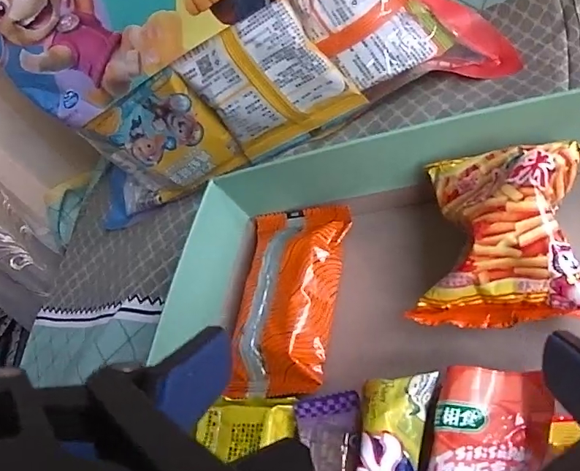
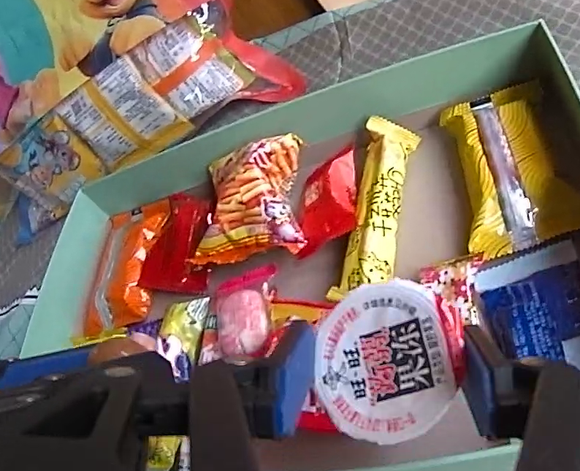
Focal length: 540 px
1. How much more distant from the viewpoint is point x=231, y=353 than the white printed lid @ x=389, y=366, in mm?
161
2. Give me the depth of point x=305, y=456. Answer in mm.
259
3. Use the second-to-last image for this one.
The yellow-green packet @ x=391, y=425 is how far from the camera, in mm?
209
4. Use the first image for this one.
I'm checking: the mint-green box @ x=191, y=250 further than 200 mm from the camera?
yes
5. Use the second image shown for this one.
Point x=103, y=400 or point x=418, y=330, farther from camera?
point x=418, y=330
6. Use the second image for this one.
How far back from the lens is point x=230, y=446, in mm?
70
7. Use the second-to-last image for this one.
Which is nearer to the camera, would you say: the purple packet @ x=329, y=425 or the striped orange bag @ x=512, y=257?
striped orange bag
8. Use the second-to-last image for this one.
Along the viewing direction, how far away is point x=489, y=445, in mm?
193
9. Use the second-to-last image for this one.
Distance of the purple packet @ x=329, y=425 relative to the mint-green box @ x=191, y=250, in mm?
129
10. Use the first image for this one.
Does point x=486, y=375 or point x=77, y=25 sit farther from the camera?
point x=77, y=25
